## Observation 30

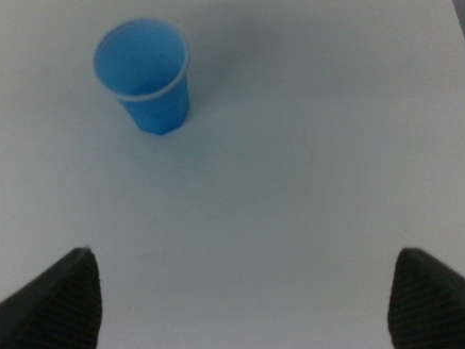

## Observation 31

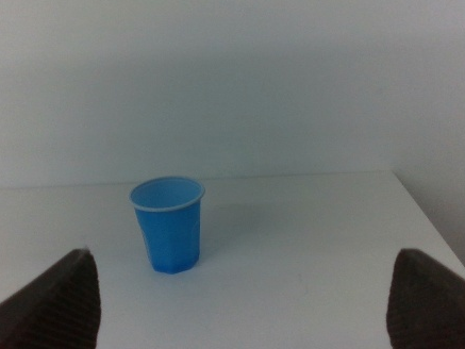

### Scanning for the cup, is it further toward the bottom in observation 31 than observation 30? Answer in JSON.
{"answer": "yes"}

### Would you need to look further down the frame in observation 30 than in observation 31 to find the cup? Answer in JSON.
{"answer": "no"}

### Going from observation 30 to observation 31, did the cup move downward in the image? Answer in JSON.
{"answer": "yes"}

